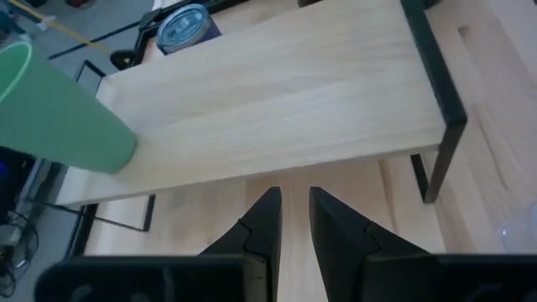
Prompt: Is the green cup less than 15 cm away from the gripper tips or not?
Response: no

